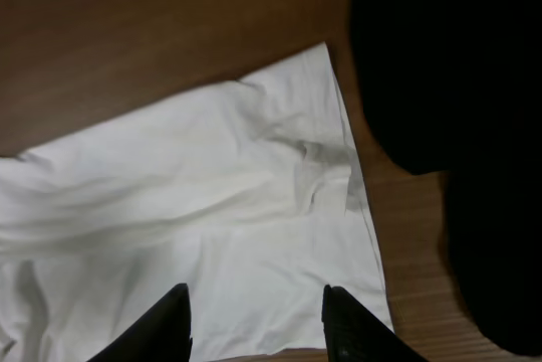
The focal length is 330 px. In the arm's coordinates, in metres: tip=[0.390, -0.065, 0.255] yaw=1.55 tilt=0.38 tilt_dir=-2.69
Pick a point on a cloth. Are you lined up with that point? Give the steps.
Cloth: pixel (201, 194)
Where the gripper would land: (307, 191)
Error right in the picture: about -0.120 m
Error up in the picture: about -0.007 m
Picture right, in the arm's axes = (cos(yaw), sin(yaw)) = (cos(1.55), sin(1.55)) = (0.021, 1.000)
Picture up, in the arm's axes = (-sin(yaw), cos(yaw)) = (-1.000, 0.021)
Move = error right * picture right + error up * picture up = -0.120 * (0.021, 1.000) + (-0.007) * (-1.000, 0.021) = (0.004, -0.120) m
Goal = tip + move = (0.390, -0.065) + (0.004, -0.120) = (0.394, -0.185) m
Length of the move = sqrt(0.004^2 + (-0.120)^2) = 0.120 m
Lined up (within 0.02 m)? 0.120 >= 0.02, so no
